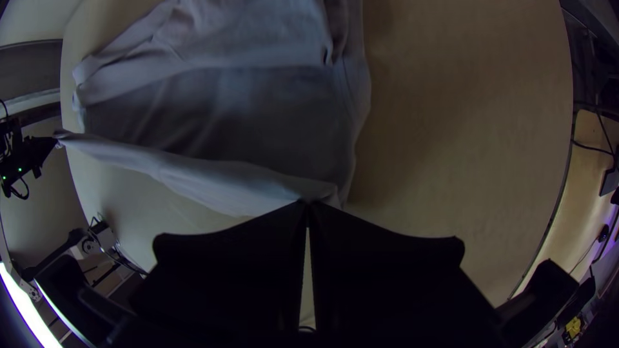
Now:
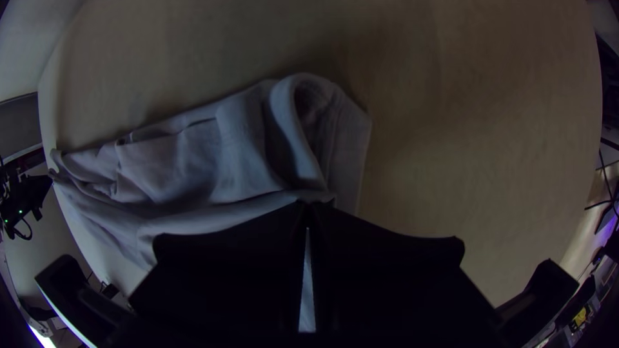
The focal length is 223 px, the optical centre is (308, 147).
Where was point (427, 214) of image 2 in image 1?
[415, 12]
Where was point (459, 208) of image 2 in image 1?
[439, 13]
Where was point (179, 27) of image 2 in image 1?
out of view
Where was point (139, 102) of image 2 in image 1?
out of view
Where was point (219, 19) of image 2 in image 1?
out of view
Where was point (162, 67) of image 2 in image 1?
out of view
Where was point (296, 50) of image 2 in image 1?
out of view
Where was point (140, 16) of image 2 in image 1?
out of view
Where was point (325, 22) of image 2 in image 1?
out of view
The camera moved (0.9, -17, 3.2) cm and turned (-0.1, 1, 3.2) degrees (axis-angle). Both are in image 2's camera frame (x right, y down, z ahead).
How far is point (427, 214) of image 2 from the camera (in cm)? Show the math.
In image 1: (415, 12)
Lens distortion: too large to triangulate
Estimated depth ≈ 12.5 cm
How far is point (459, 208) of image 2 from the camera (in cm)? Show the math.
In image 1: (439, 13)
Lens distortion: too large to triangulate
Estimated depth ≈ 11.9 cm
